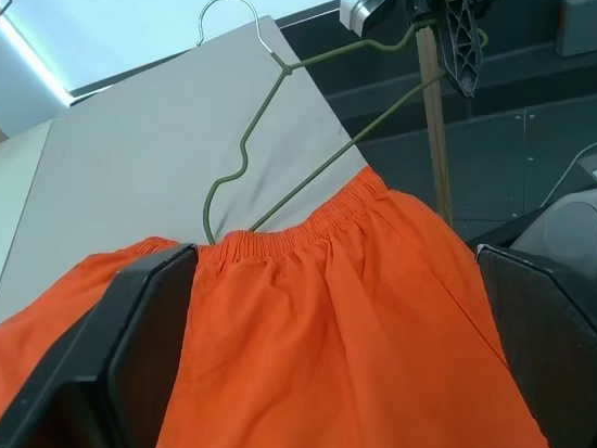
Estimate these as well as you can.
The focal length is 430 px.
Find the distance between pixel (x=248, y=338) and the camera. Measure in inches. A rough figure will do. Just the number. 11
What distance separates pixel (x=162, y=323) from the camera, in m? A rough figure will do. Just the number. 0.08
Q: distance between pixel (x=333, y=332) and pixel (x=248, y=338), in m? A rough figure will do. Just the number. 0.06
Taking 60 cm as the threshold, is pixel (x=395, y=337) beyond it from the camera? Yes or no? no
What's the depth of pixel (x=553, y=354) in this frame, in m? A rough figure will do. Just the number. 0.08
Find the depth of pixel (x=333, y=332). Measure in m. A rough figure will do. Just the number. 0.26
